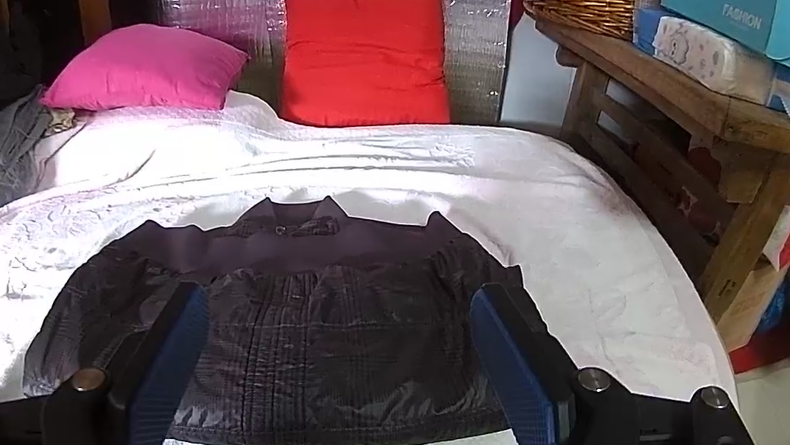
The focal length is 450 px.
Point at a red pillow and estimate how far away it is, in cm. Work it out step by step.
Position in the image: (365, 67)
Endpoints: (284, 59), (444, 54)
Span in pixels = √((444 - 284)² + (59 - 54)²) = 160 px
Actual span ≈ 40.9 cm
Distance = focal length × actual span / span in pixels = 450 × 40.9 / 160 = 115.0 cm
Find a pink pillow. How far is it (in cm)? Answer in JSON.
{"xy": [144, 71], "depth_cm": 82.8}
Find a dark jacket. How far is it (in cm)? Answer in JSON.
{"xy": [284, 333], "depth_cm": 40.2}
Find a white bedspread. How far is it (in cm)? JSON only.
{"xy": [402, 178], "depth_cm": 77.0}
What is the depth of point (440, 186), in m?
0.744
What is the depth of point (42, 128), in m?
0.823
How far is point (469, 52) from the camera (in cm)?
121.4
